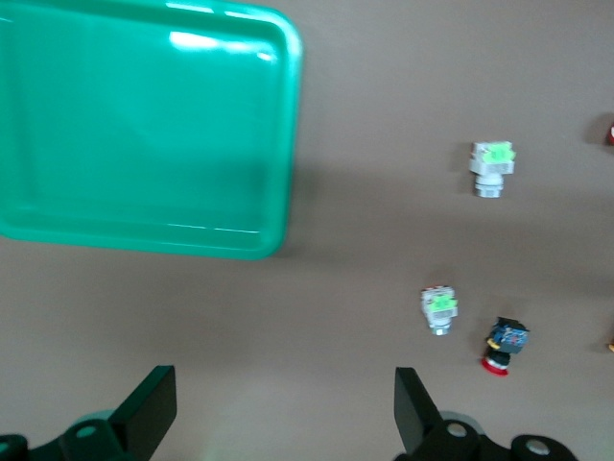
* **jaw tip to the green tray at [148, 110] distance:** 35 centimetres
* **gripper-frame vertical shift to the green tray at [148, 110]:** up: 18 centimetres
